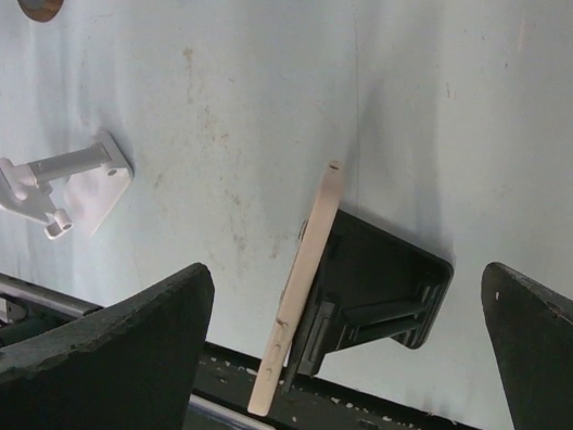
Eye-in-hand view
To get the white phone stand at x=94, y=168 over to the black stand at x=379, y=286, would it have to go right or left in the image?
right
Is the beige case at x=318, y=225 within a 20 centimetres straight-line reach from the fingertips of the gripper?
Yes.
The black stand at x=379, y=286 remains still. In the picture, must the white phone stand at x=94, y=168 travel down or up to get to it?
down
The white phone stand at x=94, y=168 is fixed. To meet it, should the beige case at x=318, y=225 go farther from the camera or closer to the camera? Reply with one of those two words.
farther
